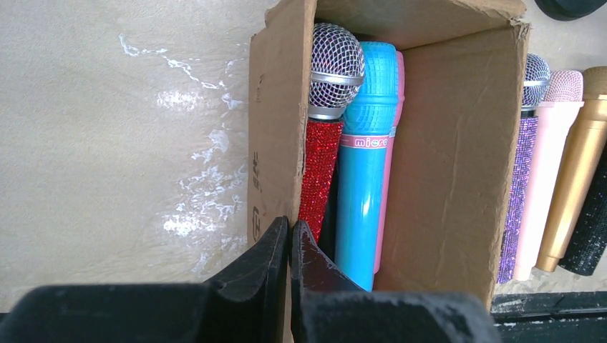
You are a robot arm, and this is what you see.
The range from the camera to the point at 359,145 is 9 inches.
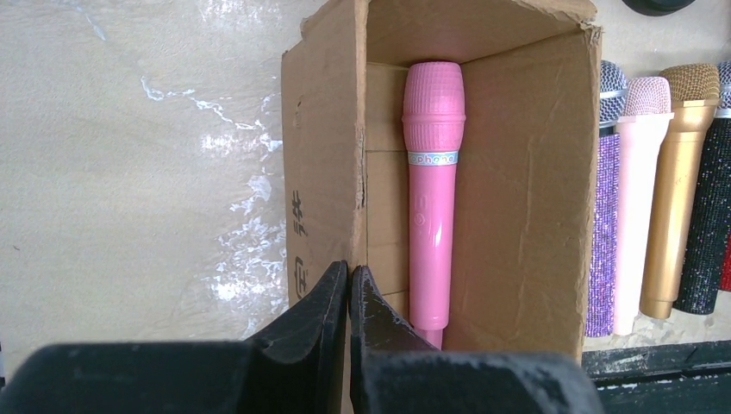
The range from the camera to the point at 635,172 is 12 inches.
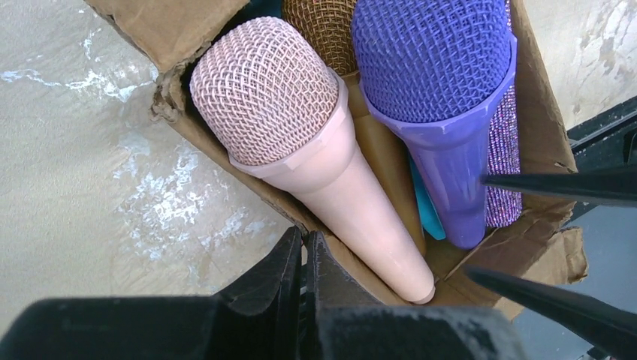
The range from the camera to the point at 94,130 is 8 inches.
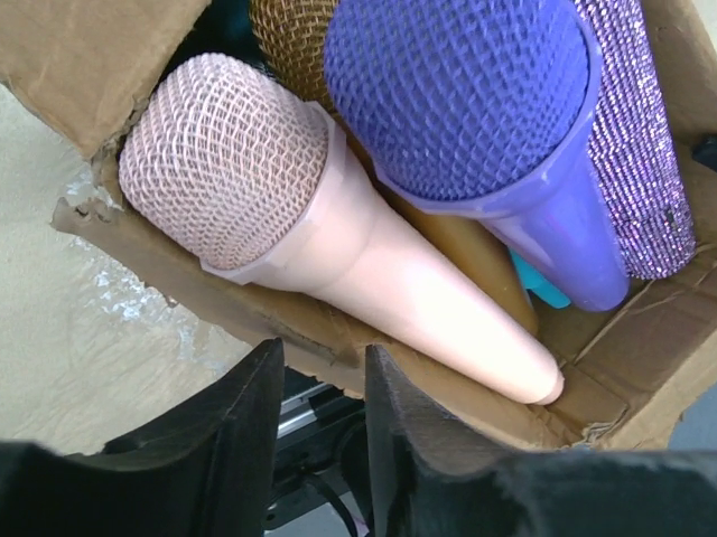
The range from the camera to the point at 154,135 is 4 inches.
